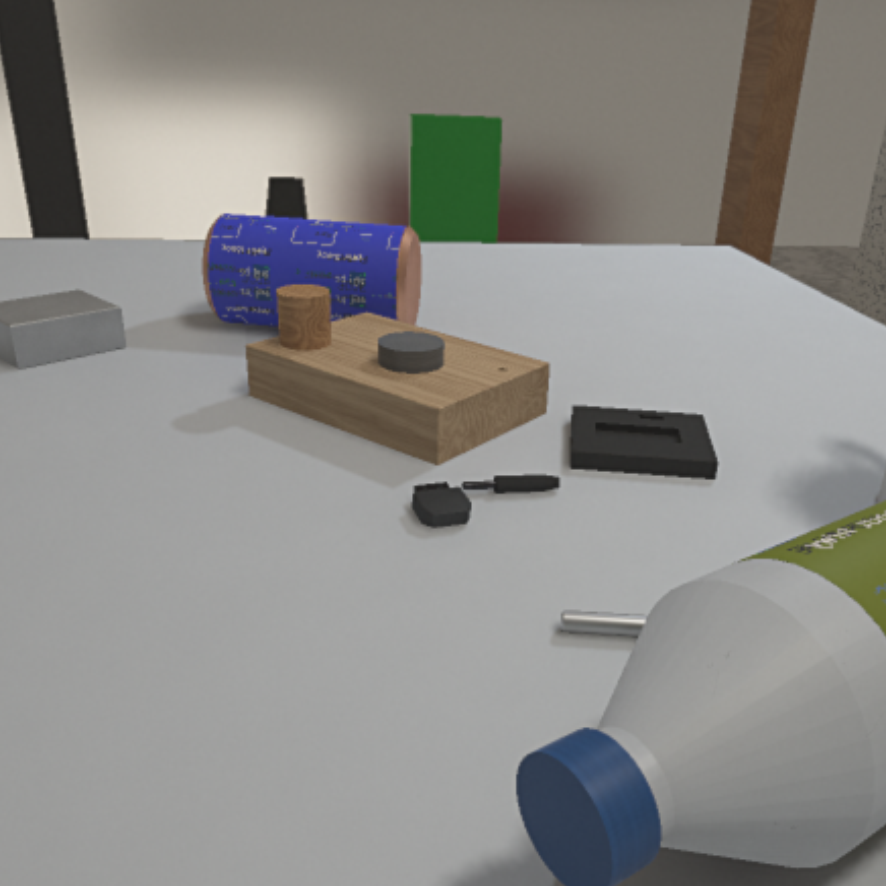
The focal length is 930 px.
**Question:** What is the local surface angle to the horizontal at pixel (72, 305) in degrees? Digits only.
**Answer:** 2

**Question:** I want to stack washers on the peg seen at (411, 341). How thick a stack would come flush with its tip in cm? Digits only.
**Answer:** 1.1

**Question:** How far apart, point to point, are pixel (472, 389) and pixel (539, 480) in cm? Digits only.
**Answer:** 6.2

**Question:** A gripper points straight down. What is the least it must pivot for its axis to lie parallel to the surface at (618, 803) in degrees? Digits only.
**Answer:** 48

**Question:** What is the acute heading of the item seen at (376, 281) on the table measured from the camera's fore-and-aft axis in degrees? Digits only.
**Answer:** 82

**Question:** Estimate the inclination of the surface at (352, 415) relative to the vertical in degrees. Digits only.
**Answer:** 0

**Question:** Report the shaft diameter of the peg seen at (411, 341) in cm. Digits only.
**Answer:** 3.2

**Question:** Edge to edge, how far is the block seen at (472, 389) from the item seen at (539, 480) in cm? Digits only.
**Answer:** 2.8

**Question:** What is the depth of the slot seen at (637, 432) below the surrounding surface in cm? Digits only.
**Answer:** 0.4

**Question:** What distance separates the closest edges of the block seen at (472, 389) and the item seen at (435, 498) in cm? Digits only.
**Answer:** 2.9

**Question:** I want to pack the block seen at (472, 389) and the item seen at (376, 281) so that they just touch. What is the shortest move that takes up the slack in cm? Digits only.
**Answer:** 2.0

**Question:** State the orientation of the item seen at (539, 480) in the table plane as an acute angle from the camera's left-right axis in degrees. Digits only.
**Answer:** 7

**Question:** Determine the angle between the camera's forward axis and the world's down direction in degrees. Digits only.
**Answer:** 67

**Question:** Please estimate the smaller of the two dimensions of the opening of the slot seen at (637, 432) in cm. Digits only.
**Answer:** 1.8

